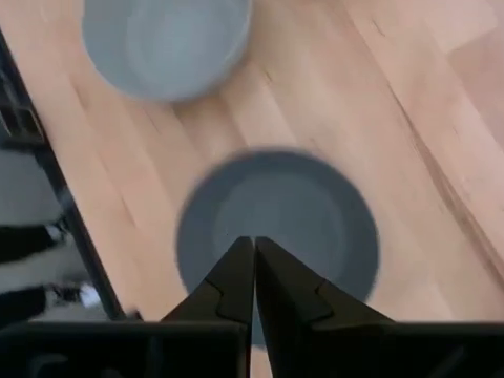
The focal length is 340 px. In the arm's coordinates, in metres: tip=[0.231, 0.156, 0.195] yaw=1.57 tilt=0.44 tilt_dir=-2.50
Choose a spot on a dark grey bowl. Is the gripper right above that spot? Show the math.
Dark grey bowl: pixel (275, 194)
Where the gripper would land: (299, 210)
Error right in the image ≈ -0.021 m
Error up in the image ≈ 0.013 m
Image right, in the arm's axes = (cos(yaw), sin(yaw)) = (cos(1.57), sin(1.57)) = (0.001, 1.000)
Image up, in the arm's axes = (-sin(yaw), cos(yaw)) = (-1.000, 0.001)
Move = error right · image right + error up · image up = -0.021 · (0.001, 1.000) + 0.013 · (-1.000, 0.001) = (-0.013, -0.021) m
New position = tip + move = (0.231, 0.156) + (-0.013, -0.021) = (0.218, 0.135) m
Length of the move = √((-0.013)² + (-0.021)²) = 0.025 m
Lined up (within 0.02 m)? 0.025 ≥ 0.02, so no
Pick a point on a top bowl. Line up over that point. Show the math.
Top bowl: pixel (166, 45)
Where the gripper would land: (299, 210)
Error right in the image ≈ -0.133 m
Error up in the image ≈ 0.162 m
Image right, in the arm's axes = (cos(yaw), sin(yaw)) = (cos(1.57), sin(1.57)) = (0.001, 1.000)
Image up, in the arm's axes = (-sin(yaw), cos(yaw)) = (-1.000, 0.001)
Move = error right · image right + error up · image up = -0.133 · (0.001, 1.000) + 0.162 · (-1.000, 0.001) = (-0.162, -0.133) m
New position = tip + move = (0.231, 0.156) + (-0.162, -0.133) = (0.069, 0.023) m
Length of the move = √((-0.162)² + (-0.133)²) = 0.210 m
Lined up already (within 0.02 m)? 0.210 ≥ 0.02, so no
